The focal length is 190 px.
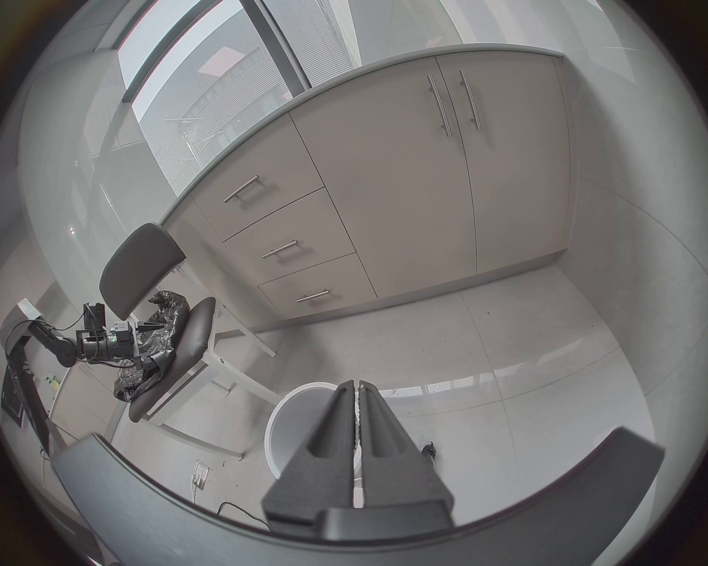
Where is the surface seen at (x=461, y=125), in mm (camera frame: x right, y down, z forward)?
(260, -378, 340)

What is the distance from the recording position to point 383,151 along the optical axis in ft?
1.348

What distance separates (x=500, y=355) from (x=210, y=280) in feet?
3.840

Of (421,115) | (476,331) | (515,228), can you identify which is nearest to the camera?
(421,115)

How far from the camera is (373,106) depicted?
0.342 m

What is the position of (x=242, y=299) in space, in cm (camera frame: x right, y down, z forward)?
(-52.4, 7.8, 81.6)

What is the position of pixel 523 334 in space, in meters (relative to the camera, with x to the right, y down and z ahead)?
(0.547, 0.168, 0.480)

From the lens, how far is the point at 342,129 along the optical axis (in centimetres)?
38.3

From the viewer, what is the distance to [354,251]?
23.80 inches

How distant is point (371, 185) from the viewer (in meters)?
0.469

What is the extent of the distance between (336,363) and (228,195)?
2.276ft

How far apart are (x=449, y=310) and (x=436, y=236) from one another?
1.016ft

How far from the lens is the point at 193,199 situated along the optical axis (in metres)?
0.513

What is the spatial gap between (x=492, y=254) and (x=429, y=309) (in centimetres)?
31.6

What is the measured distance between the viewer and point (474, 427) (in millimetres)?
370

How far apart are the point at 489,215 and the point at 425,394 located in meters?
0.564

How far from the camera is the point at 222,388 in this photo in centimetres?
76.4

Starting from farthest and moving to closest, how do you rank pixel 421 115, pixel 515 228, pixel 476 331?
pixel 476 331, pixel 515 228, pixel 421 115

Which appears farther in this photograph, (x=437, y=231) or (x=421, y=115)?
(x=437, y=231)

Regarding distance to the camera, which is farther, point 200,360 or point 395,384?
point 395,384

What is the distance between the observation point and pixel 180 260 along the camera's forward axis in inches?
21.04

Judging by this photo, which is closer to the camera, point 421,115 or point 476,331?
point 421,115

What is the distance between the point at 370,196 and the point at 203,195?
554mm
